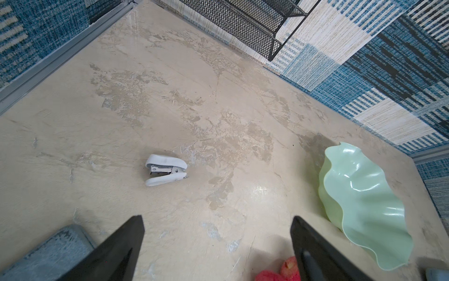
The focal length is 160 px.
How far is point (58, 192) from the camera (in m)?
0.197
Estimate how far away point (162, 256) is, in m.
0.208
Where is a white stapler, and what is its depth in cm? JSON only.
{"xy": [167, 167], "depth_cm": 23.8}
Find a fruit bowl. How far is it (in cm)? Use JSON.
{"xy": [363, 208], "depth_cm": 37.9}
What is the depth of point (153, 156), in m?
0.234
